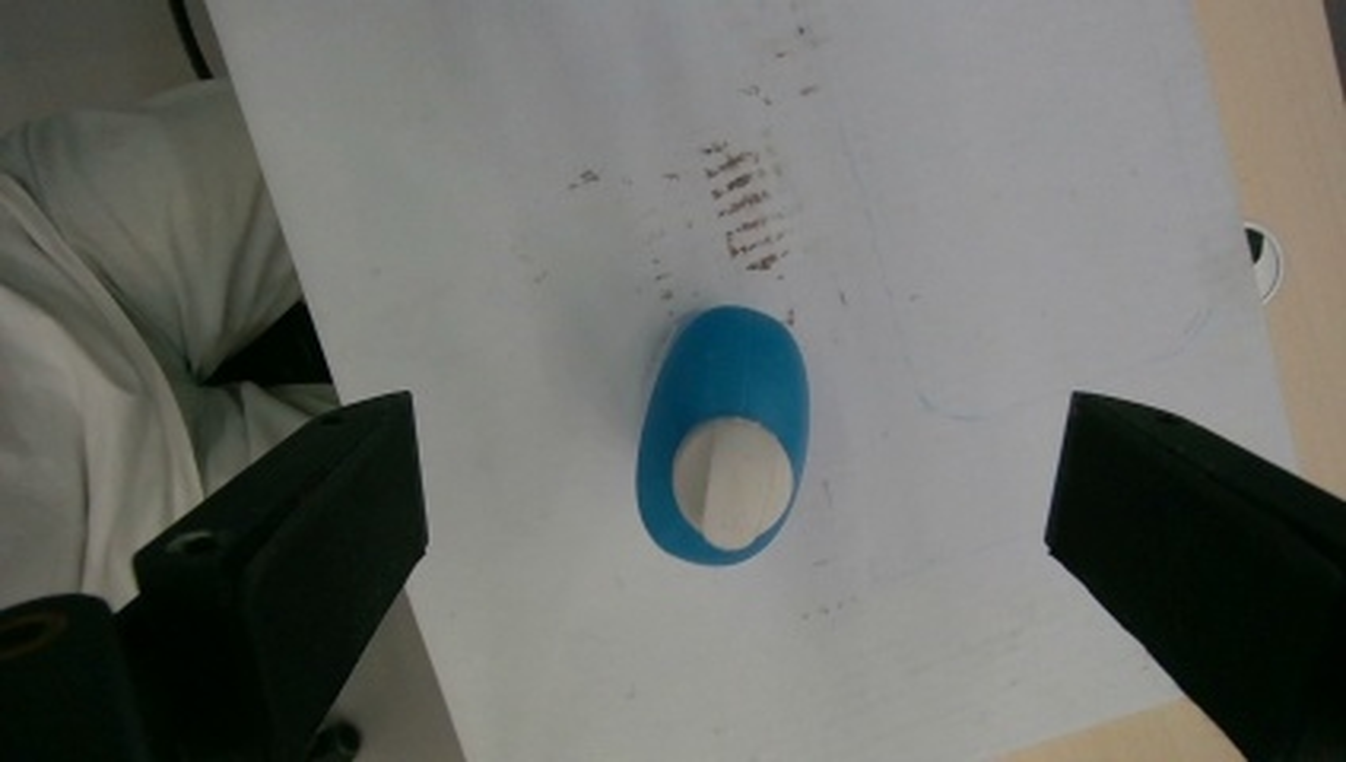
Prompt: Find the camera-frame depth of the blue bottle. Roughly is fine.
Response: approx. 19 cm

